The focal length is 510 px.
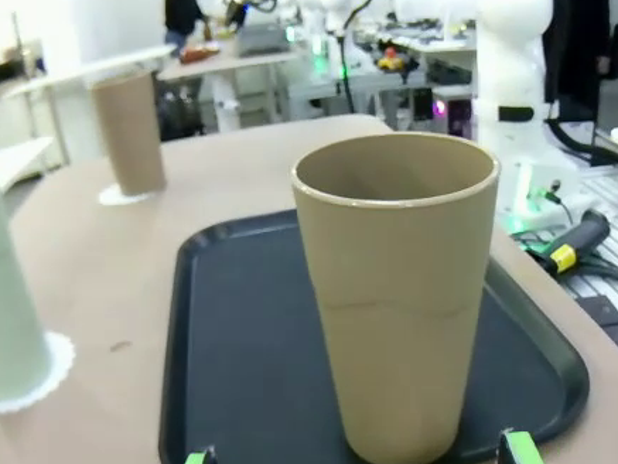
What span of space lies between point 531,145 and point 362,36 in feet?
6.646

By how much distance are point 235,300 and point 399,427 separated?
21.4 cm

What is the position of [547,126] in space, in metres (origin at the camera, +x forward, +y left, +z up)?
(0.763, -0.383, 0.178)

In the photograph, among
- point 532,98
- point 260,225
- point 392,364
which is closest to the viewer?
point 392,364

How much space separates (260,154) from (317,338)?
1.483 feet

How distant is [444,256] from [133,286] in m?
0.353

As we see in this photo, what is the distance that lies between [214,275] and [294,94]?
5.875 feet

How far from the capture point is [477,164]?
0.214m

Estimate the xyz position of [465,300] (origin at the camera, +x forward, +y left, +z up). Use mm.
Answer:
(200, -63, -27)

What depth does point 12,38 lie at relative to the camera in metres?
3.488

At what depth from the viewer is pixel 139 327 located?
0.399m

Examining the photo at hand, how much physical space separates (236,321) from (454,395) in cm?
20.0

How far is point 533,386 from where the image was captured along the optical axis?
11.40 inches

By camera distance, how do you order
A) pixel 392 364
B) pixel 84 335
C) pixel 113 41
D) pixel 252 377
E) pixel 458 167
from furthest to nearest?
pixel 113 41, pixel 84 335, pixel 252 377, pixel 458 167, pixel 392 364

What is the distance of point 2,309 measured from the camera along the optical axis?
31.0 cm

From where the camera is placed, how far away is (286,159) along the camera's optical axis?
0.733 meters

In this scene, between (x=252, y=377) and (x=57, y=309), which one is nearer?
(x=252, y=377)

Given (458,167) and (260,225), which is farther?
(260,225)

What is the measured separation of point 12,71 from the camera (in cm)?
332.5

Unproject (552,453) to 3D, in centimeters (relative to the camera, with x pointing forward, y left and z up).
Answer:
(24.5, -13.5, -12.1)

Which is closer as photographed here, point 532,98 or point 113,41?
point 532,98

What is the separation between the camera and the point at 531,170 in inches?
29.16

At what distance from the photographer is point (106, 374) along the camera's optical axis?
1.145ft
